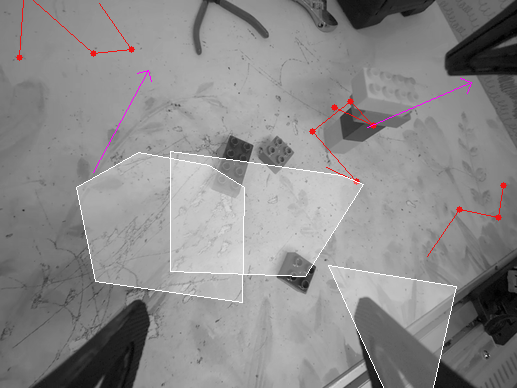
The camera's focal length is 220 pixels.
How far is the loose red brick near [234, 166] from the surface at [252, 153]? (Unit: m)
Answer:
0.044
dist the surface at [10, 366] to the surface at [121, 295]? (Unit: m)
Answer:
0.089
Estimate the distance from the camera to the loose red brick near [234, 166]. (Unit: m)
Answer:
0.256
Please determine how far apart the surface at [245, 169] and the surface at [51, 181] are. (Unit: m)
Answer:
0.199
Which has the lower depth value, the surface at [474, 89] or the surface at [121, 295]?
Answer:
surface at [121, 295]
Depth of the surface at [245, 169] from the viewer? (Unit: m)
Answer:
0.259
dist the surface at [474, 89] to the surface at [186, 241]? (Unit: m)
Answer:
0.663
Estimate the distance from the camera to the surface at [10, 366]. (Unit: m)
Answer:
0.175
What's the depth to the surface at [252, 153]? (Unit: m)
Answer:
0.288
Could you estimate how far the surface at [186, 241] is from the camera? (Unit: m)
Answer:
0.239
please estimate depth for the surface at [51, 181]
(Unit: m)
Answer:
0.212
